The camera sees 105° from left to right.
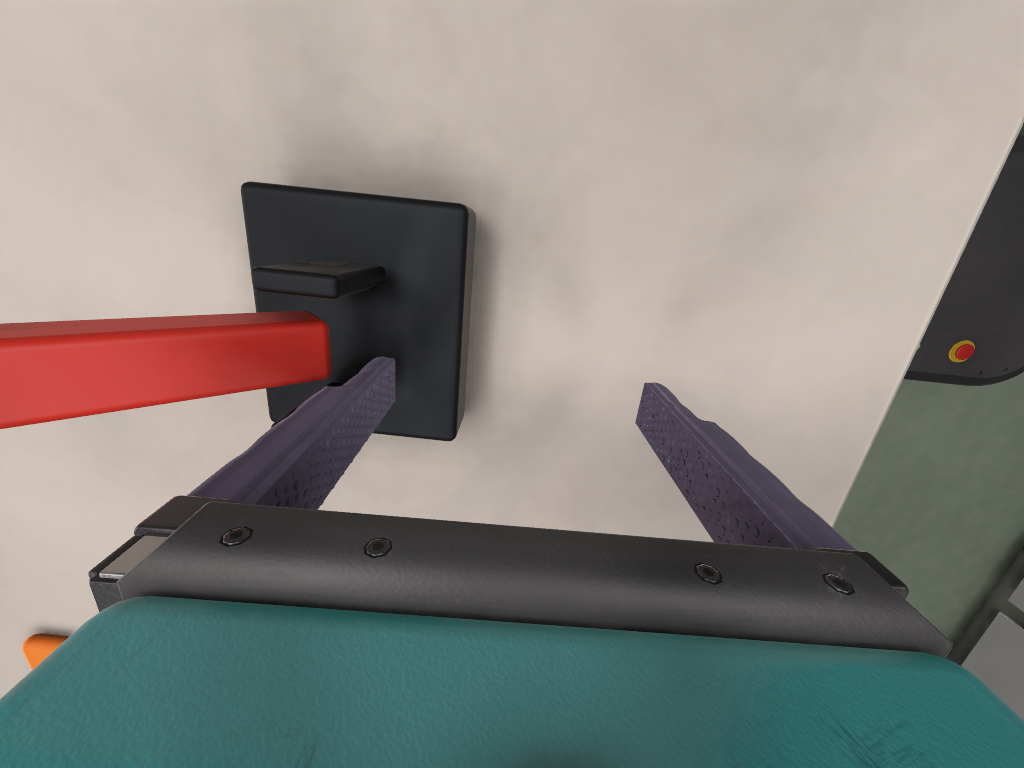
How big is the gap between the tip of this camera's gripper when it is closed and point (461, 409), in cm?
6.7

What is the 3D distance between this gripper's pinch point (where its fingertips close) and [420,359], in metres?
0.064

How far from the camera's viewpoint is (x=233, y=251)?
253 mm

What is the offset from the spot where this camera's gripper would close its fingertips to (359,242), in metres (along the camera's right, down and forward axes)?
(-0.085, -0.079, 0.001)

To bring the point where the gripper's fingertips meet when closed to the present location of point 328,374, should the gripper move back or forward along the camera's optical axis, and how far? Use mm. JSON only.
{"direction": "back", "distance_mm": 27}

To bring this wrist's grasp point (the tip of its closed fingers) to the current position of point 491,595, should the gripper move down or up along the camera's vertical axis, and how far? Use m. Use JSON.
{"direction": "down", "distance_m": 0.029}

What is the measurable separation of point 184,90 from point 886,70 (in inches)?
15.06

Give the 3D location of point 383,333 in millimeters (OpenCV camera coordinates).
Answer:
(-74, -29, 226)

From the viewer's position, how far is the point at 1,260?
10.28 inches

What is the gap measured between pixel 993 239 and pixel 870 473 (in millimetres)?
765

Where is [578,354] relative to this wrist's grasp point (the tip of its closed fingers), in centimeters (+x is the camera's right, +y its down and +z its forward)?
(4.1, -2.4, 5.9)

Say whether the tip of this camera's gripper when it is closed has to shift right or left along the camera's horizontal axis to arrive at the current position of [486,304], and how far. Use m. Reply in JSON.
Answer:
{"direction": "left", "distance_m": 0.020}

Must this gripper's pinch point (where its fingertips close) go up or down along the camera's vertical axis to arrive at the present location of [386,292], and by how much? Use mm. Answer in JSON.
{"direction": "up", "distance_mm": 54}

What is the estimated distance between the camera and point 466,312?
237mm

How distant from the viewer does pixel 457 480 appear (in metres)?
0.306

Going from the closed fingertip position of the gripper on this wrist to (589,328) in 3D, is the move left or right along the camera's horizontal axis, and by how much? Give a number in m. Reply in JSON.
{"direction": "right", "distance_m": 0.048}

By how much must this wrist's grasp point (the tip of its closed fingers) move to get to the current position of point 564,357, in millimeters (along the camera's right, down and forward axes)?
(32, -22, 60)

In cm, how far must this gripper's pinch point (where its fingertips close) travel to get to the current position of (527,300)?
7.6

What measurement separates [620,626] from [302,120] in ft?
0.937

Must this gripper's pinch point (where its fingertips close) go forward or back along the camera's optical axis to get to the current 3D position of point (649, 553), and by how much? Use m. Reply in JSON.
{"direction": "back", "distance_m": 0.134}
